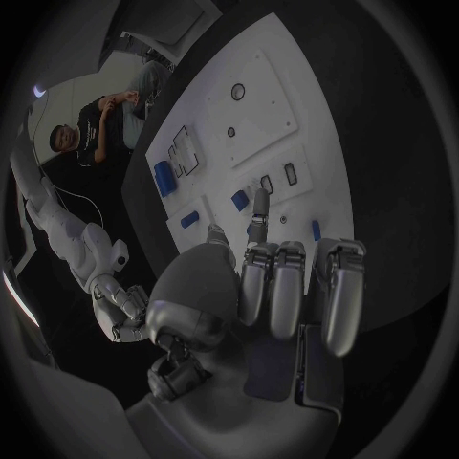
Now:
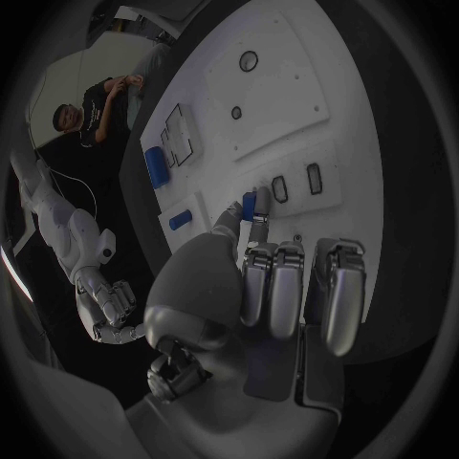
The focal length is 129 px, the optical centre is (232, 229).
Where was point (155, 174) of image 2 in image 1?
[164, 184]
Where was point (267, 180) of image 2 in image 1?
[257, 179]
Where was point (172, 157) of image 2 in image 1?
[180, 168]
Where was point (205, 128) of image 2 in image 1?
[206, 144]
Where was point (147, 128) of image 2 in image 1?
[153, 145]
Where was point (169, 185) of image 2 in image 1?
[176, 192]
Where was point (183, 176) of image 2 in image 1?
[189, 184]
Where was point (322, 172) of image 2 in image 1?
[296, 168]
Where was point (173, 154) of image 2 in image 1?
[181, 166]
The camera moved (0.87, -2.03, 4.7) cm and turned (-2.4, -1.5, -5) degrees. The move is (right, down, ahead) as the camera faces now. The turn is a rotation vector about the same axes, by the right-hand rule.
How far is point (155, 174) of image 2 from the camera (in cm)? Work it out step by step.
In image 1: (164, 184)
Lens distortion: too large to triangulate
Depth by eye ≈ 20.2 cm
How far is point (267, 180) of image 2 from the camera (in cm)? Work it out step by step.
In image 1: (257, 179)
Lens distortion: too large to triangulate
Depth by eye ≈ 13.2 cm
